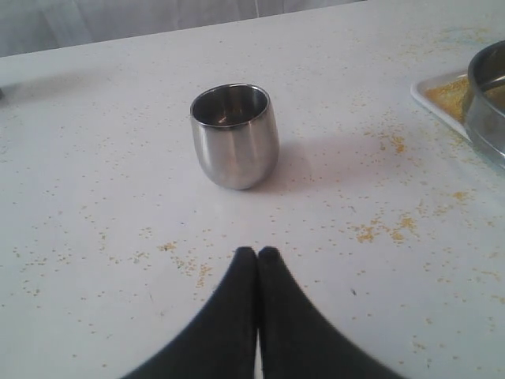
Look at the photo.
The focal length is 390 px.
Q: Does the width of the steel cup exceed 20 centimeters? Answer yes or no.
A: no
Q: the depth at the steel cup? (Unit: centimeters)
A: 31.2 centimeters
